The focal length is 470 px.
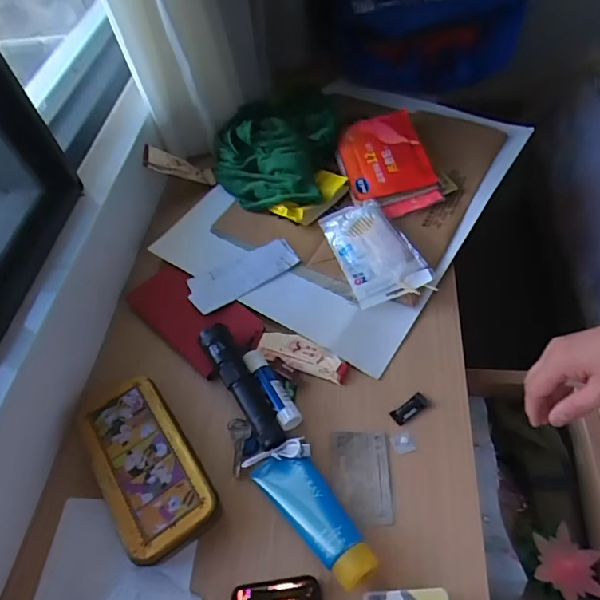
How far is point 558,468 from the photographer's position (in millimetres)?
527

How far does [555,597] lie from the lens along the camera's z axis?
1.512 ft

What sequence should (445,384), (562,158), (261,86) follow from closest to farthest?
(445,384)
(261,86)
(562,158)

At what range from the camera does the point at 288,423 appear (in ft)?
1.611

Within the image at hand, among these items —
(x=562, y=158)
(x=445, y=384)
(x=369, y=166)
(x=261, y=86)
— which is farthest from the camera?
(x=562, y=158)

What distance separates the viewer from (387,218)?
632 mm

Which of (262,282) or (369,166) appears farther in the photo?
(369,166)

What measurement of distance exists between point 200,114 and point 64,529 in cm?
57.5

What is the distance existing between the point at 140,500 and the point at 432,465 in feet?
0.950

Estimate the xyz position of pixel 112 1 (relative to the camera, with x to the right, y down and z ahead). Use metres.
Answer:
(-0.233, -0.372, 0.581)

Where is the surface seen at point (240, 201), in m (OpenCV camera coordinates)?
(-0.088, -0.146, 0.689)

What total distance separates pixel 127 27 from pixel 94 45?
0.134 m

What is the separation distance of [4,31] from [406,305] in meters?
1.507

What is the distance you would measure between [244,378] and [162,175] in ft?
1.209

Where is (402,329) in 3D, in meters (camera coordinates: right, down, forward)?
(0.122, 0.035, 0.557)

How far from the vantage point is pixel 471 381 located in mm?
578

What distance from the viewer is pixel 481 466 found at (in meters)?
0.537

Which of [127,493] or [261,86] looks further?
[261,86]

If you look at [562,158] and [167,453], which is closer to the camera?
[167,453]

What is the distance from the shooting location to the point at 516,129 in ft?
2.405

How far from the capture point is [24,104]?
0.510 m

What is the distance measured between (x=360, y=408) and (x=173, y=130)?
516 millimetres

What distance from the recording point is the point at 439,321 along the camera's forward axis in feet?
1.836
